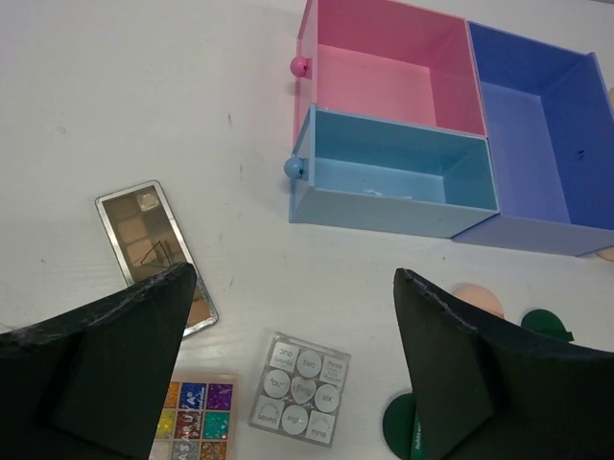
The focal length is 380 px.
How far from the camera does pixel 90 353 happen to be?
0.081 m

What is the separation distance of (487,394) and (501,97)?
490 mm

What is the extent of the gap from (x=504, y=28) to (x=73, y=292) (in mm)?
612

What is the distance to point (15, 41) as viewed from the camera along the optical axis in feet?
1.090

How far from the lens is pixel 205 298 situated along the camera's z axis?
29.5cm

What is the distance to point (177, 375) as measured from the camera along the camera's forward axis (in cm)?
27.5

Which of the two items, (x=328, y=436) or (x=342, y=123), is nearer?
(x=328, y=436)

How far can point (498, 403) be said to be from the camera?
6.9 centimetres

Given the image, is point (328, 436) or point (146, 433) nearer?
point (146, 433)

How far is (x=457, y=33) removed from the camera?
15.73 inches

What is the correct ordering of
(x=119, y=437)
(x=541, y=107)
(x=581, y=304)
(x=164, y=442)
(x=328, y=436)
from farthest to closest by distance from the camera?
(x=541, y=107) → (x=581, y=304) → (x=328, y=436) → (x=164, y=442) → (x=119, y=437)

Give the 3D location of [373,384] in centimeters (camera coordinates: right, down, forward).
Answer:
(5.5, 12.6, 31.1)

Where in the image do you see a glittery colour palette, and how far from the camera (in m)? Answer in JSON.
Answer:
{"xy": [192, 412], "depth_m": 0.267}

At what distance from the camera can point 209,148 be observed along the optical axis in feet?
1.136

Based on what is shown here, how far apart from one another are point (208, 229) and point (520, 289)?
0.313m

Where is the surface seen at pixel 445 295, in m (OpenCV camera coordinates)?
(0.041, 0.018, 0.111)

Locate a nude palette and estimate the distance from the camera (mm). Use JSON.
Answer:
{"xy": [153, 251], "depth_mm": 297}

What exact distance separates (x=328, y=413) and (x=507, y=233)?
228 mm

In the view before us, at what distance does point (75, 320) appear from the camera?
89 mm

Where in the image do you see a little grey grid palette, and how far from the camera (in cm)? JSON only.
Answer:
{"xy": [300, 388], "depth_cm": 28.6}
